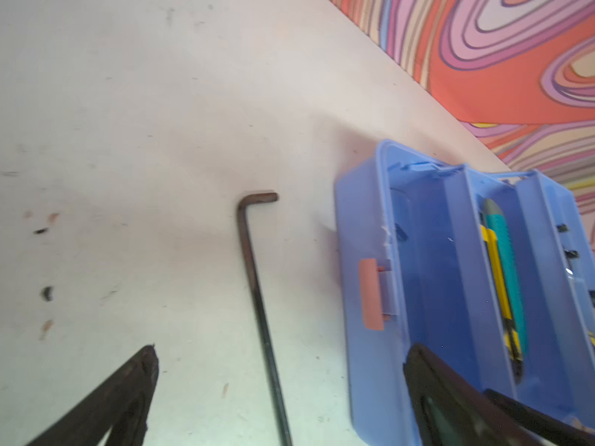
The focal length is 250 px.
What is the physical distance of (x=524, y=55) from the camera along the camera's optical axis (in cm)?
45.4

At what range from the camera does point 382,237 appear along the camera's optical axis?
222 mm

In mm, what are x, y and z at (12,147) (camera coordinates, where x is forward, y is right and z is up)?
(147, -184, 46)

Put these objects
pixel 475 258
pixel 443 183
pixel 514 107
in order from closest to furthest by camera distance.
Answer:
pixel 475 258 < pixel 443 183 < pixel 514 107

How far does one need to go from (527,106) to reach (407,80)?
0.277 meters

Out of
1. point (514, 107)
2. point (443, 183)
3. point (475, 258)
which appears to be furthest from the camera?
point (514, 107)

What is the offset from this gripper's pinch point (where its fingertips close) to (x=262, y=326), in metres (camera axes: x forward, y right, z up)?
(0.116, -0.022, -0.032)

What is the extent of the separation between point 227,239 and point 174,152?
0.083m

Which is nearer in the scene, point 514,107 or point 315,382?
point 315,382

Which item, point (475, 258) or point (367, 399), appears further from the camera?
point (475, 258)

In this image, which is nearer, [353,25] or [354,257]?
[354,257]

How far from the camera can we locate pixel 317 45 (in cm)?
34.0

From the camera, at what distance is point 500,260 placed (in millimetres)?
285

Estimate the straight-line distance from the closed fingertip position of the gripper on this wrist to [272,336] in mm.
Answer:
131

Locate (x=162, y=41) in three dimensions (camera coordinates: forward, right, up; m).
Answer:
(0.218, -0.124, 0.156)

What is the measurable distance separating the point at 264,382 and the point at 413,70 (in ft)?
1.816

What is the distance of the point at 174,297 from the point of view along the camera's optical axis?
18.1cm

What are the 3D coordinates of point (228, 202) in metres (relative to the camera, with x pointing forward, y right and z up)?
(0.221, -0.063, 0.018)

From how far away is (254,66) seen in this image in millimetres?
271

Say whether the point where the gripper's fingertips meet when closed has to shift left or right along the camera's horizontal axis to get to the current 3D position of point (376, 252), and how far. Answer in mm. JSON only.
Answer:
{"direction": "right", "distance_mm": 77}

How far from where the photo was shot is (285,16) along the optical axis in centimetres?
31.7

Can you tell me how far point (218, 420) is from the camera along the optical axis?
0.181 m

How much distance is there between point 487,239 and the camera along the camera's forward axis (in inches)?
11.07

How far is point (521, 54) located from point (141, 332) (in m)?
0.665

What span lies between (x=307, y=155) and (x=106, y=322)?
0.757ft

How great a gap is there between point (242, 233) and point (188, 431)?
138 millimetres

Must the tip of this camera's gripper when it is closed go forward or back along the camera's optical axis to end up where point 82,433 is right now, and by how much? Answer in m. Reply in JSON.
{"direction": "back", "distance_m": 0.034}
